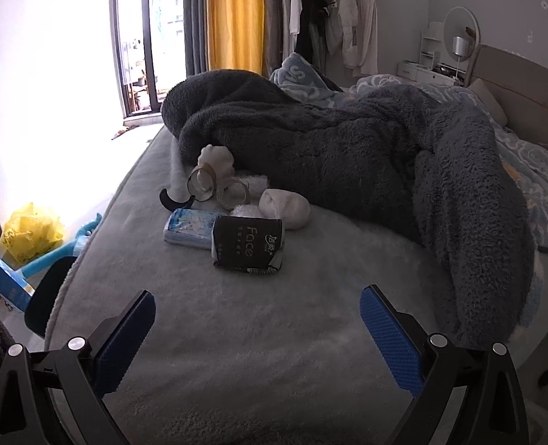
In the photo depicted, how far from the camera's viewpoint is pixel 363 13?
4.600 ft

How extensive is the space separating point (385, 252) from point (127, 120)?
8.264 ft

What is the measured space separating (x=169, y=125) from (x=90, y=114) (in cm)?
158.0

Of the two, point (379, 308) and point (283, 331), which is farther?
point (283, 331)

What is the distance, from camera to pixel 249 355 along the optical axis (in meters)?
0.196

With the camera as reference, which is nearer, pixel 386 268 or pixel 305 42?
pixel 386 268

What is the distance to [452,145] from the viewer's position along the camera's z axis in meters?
0.206

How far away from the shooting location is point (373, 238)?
33.1 centimetres

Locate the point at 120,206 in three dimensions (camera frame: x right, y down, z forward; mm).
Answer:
(-248, -25, 355)

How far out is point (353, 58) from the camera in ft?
5.486

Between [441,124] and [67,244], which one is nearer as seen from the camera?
[441,124]

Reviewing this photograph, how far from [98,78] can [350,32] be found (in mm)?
2056

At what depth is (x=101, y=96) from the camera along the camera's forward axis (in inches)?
60.58

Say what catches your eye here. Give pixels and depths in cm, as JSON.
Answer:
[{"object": "black tissue pack", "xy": [247, 245], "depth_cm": 26.1}, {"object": "blue-white tissue pack", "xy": [189, 229], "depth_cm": 29.1}, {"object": "grey bed", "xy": [257, 350], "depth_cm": 20.1}, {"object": "rumpled dark fleece blanket", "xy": [339, 153], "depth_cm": 37.5}]

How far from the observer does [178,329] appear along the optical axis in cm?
20.7

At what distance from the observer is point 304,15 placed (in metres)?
1.323

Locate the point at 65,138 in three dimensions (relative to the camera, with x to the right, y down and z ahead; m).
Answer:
(-1.326, -0.538, 1.141)

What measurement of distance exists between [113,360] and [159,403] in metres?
0.139
